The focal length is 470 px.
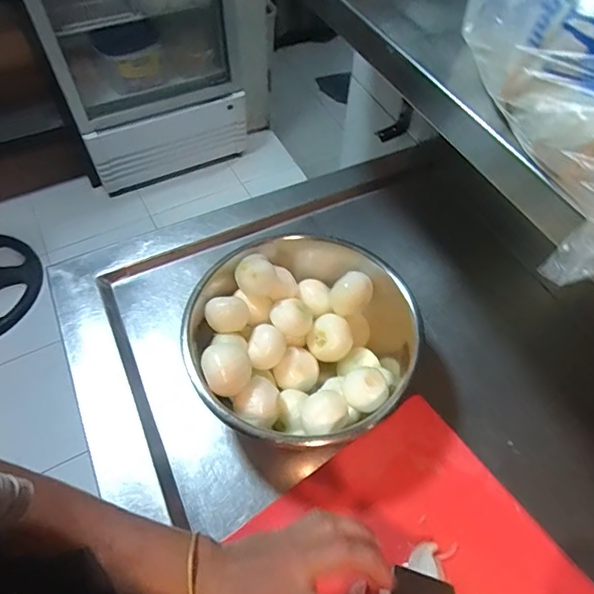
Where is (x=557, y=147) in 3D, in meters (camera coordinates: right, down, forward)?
(0.159, -0.091, 0.285)

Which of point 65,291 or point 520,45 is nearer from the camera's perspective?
point 520,45

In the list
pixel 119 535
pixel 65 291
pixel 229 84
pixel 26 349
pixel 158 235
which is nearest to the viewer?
pixel 119 535

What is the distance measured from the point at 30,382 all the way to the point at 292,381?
4.424 ft

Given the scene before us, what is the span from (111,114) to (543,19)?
1631 millimetres

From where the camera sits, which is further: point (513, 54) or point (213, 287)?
point (213, 287)

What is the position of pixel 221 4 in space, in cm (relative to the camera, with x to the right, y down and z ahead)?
(-25.3, -97.7, 155.9)

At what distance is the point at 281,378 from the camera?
0.58 m

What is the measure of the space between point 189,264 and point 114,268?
0.355 feet

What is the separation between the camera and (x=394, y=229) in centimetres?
76.2

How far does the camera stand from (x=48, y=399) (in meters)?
1.62

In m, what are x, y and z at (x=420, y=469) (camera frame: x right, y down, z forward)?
(0.143, 0.198, 0.544)

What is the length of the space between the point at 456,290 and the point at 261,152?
5.269 ft

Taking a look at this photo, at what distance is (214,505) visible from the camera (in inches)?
21.04

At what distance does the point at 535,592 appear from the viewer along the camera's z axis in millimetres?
487

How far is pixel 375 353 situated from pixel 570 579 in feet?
1.03

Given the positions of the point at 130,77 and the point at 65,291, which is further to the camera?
the point at 130,77

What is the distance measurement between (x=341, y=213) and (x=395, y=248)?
0.11 m

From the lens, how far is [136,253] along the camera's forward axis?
2.343ft

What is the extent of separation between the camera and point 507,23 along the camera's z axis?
1.000 ft

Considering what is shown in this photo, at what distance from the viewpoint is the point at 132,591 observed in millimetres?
371

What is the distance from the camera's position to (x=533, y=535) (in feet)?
1.69

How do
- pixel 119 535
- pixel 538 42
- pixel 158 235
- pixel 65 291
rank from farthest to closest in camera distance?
pixel 158 235 > pixel 65 291 > pixel 119 535 > pixel 538 42
